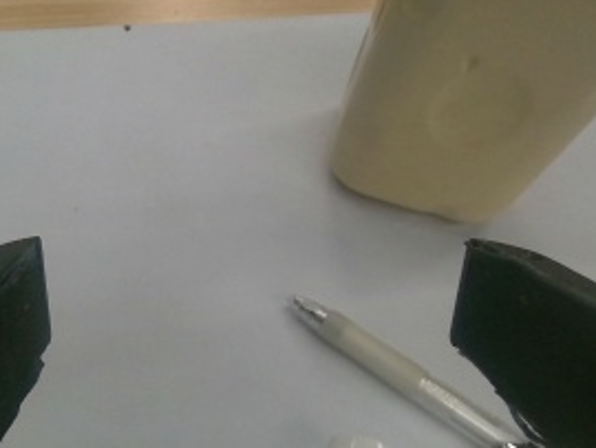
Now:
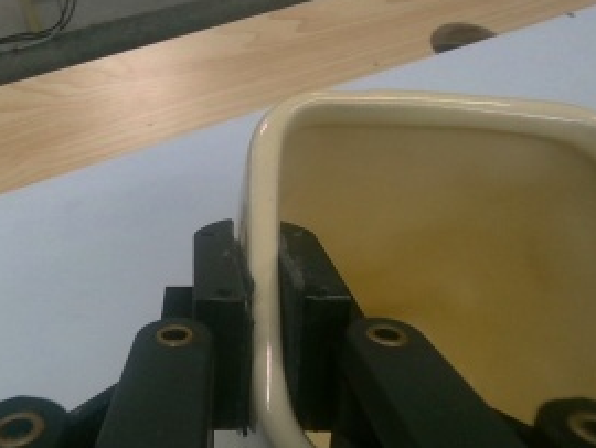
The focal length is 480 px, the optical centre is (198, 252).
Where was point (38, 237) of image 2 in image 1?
[227, 47]
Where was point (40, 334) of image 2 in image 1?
[229, 94]
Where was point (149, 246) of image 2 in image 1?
[307, 66]
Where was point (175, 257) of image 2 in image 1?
[327, 75]
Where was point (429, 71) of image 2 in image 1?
hidden
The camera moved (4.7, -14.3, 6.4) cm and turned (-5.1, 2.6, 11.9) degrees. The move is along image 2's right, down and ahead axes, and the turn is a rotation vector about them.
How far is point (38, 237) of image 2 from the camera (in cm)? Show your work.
In image 1: (227, 47)
Lens distortion: small
Without the rotation = (227, 47) rotated by (5.1, -2.6, -11.9) degrees = (157, -5)
Shift in y = -5 - 237 = -242 px
Pixels from centre = -5 - 252 = -257 px
Depth = (focal length * move down - pixels from centre * move ahead) / shift = (480 * (-14.3) - (-257) * 6.4) / (-242) = (-6864 - (-1644.8)) / (-242) = -5219.2 / (-242) = 21.6 cm
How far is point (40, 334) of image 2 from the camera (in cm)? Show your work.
In image 1: (229, 94)
Lens distortion: small
Without the rotation = (229, 94) rotated by (5.1, -2.6, -11.9) degrees = (169, 45)
Shift in y = 45 - 334 = -289 px
Pixels from centre = 45 - 252 = -207 px
Depth = (focal length * move down - pixels from centre * move ahead) / shift = (480 * (-14.3) - (-207) * 6.4) / (-289) = (-6864 - (-1324.8)) / (-289) = -5539.2 / (-289) = 19.2 cm
